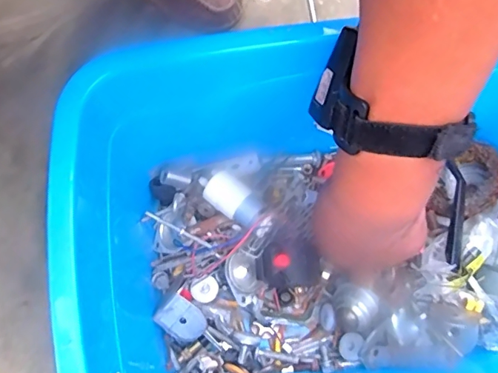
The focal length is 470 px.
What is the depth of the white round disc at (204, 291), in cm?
46.3
